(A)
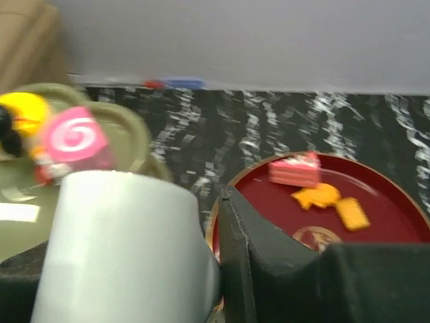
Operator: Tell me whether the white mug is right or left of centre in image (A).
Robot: left
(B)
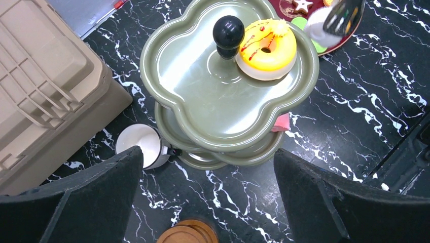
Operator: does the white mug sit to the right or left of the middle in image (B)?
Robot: left
